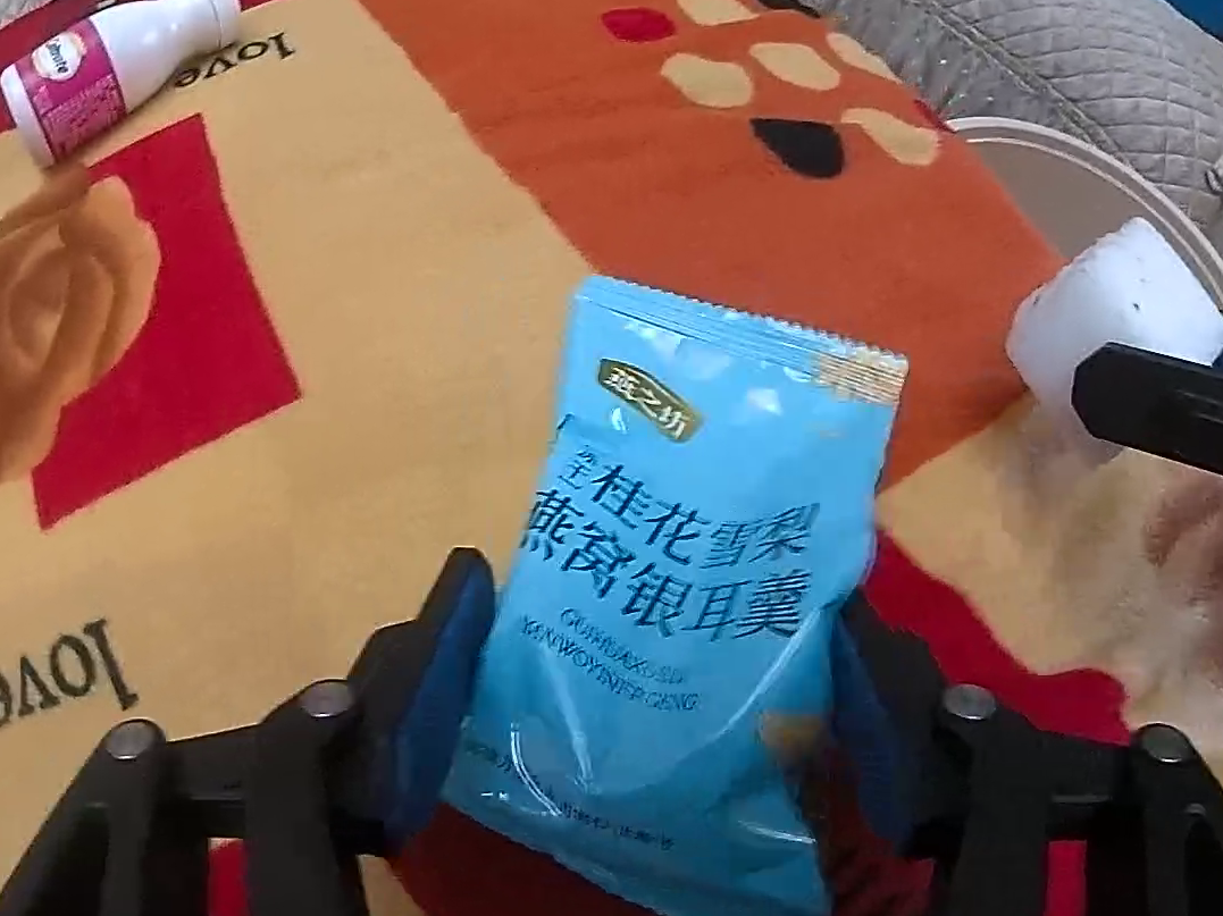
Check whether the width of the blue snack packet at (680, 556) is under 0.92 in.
Nope
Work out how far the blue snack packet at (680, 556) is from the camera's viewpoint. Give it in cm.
11.1 cm
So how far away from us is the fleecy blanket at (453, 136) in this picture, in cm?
21.2 cm
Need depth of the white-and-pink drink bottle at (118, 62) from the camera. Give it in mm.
192 mm
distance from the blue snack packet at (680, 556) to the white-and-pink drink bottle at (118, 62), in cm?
27.7 cm
